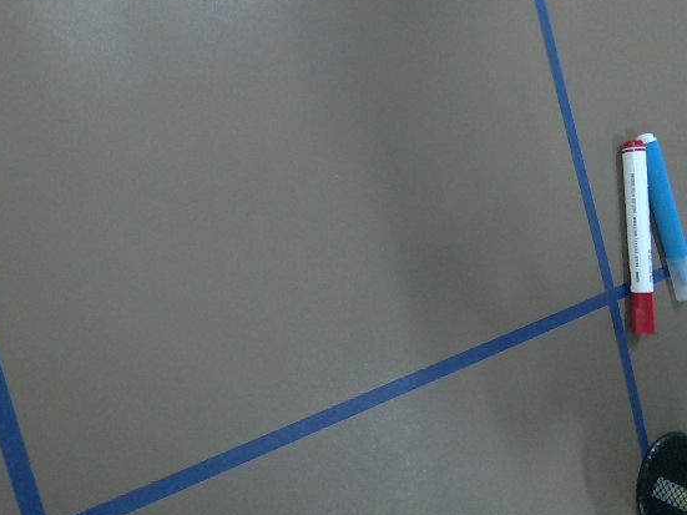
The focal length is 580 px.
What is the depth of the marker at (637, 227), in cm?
42.6
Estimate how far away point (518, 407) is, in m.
0.389
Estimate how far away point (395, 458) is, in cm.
35.2
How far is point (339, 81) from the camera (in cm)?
34.7
